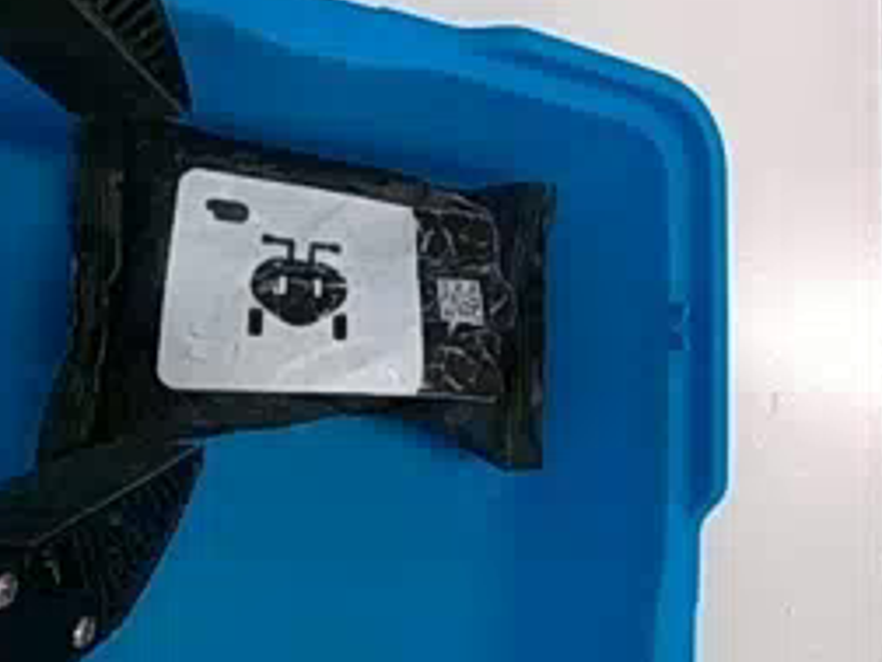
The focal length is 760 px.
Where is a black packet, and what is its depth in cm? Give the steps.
Position in the image: (187, 190)
Opposite edges: (73, 286), (545, 304)
Apparent span = √((545 - 73)² + (304 - 286)²) = 472 px
Real span ≈ 13.2 cm
Depth = focal length × real span / apparent span = 760 × 13.2 / 472 = 21.3 cm
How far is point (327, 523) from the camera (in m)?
0.230
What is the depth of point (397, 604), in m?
0.237
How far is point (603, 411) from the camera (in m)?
0.232
